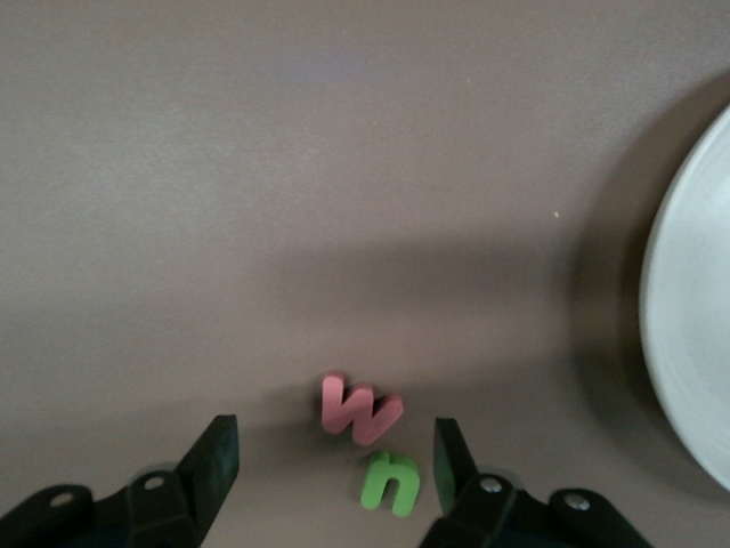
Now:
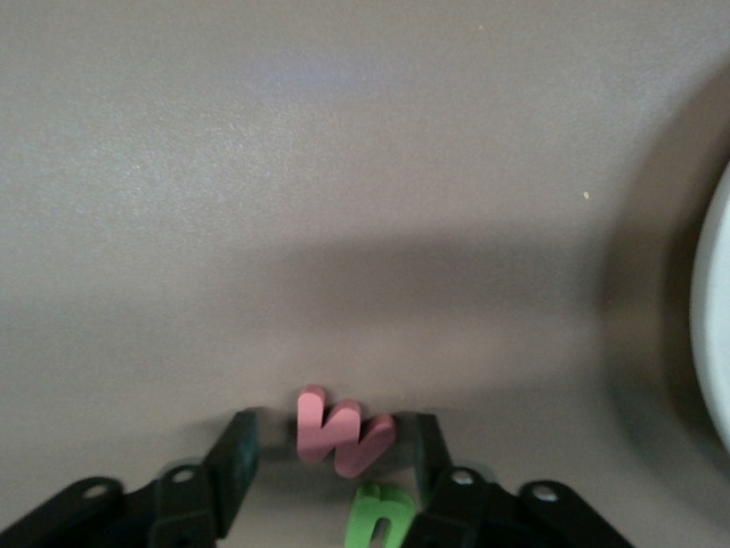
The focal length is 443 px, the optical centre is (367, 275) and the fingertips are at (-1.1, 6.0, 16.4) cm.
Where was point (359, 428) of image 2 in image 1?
[372, 405]
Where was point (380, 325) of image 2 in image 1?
[389, 321]
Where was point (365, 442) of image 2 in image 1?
[377, 416]
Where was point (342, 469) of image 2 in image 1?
[359, 438]
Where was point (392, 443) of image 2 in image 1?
[400, 417]
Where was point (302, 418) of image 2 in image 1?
[326, 397]
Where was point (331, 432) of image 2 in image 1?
[349, 408]
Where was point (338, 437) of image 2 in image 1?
[355, 413]
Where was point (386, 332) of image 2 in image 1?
[394, 326]
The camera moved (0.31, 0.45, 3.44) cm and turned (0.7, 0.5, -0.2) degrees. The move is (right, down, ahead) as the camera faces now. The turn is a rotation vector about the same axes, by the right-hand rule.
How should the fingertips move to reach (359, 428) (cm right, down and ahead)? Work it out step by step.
Match in image 1: (372, 405)
Lens distortion: small
Without the rotation = (372, 405) rotated by (-0.7, -0.5, 0.2) degrees = (368, 411)
Parallax in y = 411 - 428 = -17 px
Pixels from centre = 411 - 275 = 136 px
Depth = (focal length * move down - pixels from centre * move ahead) / parallax = (443 * 0.45 - 136 * 3.44) / (-17) = (199.35 - 467.84) / (-17) = -268.49 / (-17) = 15.8 cm
Right of the camera = (x - centre x) * depth / focal length = (359 - 367) * 15.8 / 443 = -0.3 cm
Down from the camera = (y - centre y) * depth / focal length = (428 - 275) * 15.8 / 443 = 5.5 cm
Offset = (right, down, depth) - fingertips = (-0.3, 5.5, 15.8) - (-1.1, 6.0, 16.4) = (0.8, -0.5, -0.6) cm
Between the fingers? yes
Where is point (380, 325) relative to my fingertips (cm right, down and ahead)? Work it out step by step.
Match in image 1: (389, 321)
Lens distortion: small
Without the rotation = (389, 321) rotated by (-0.7, -0.5, 0.2) degrees = (385, 327)
Parallax in x = 385 - 380 = 5 px, too small to triangulate
Estimated depth ≈ 15.3 cm
Right of the camera = (x - centre x) * depth / focal length = (380 - 367) * 15.3 / 443 = 0.4 cm
Down from the camera = (y - centre y) * depth / focal length = (325 - 275) * 15.3 / 443 = 1.7 cm
Offset = (right, down, depth) - fingertips = (0.4, 1.7, 15.3) - (-1.1, 6.0, 16.4) = (1.5, -4.3, -1.1) cm
Between the fingers? no
